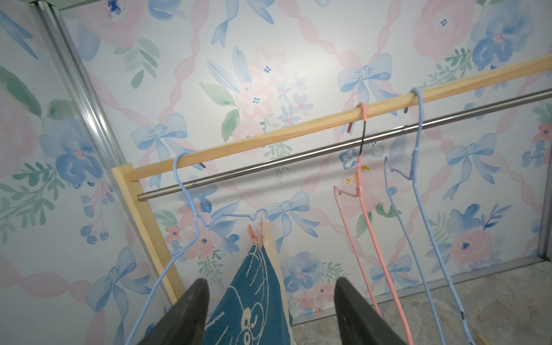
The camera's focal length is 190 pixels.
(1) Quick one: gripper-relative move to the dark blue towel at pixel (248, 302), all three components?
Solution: 0.039 metres left, then 0.234 metres down, then 0.137 metres forward.
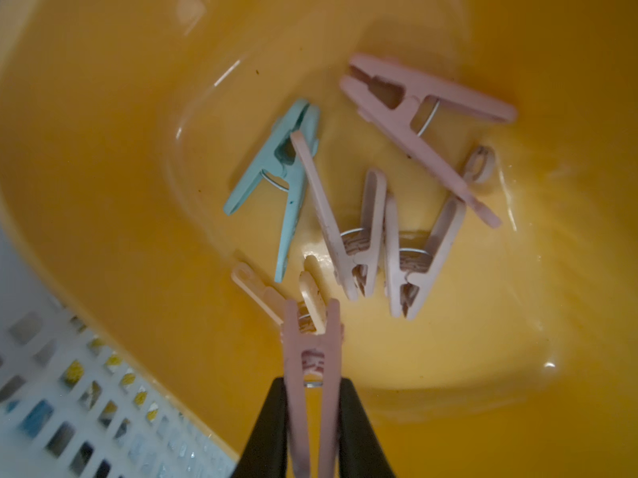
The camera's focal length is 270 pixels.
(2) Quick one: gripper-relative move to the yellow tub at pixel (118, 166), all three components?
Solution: 0.077 metres left, then 0.065 metres up, then 0.040 metres forward.
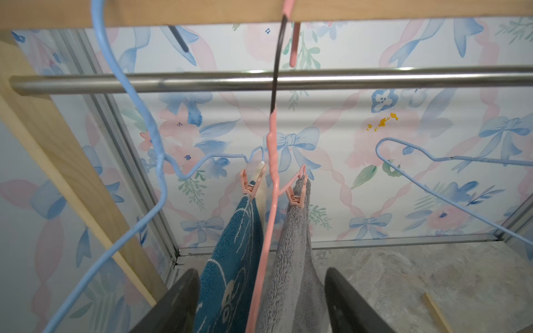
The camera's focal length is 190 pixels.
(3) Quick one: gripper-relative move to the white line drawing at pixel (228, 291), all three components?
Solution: 0.040 metres left, then 0.133 metres down, then 0.074 metres forward.
